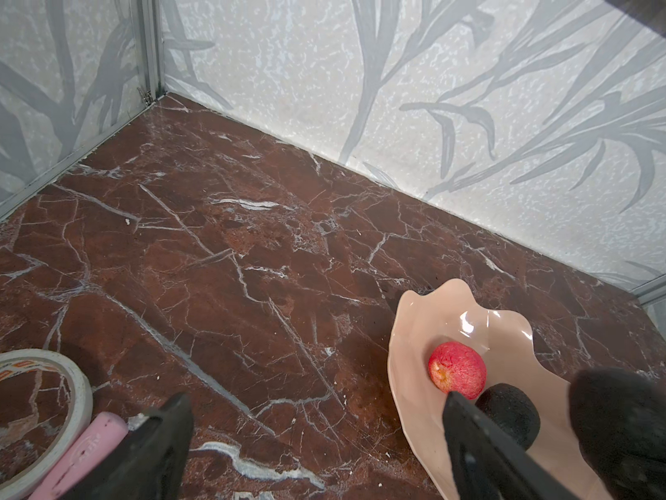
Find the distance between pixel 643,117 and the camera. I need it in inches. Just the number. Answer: 19.6
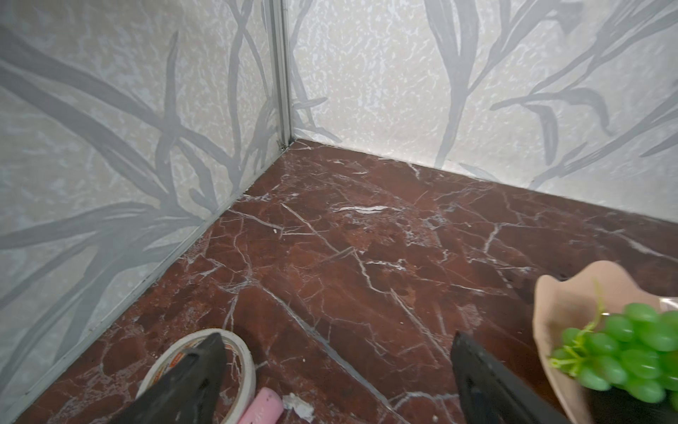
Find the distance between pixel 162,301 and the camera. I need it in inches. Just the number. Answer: 11.0
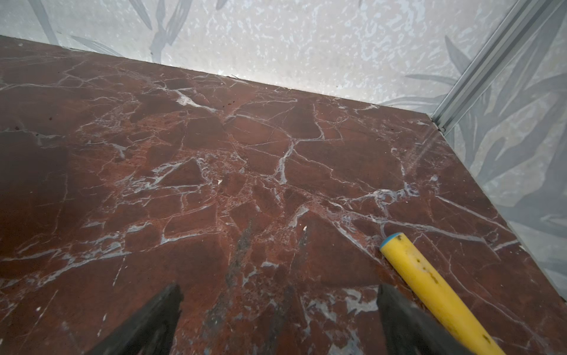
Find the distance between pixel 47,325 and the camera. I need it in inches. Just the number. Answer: 5.0
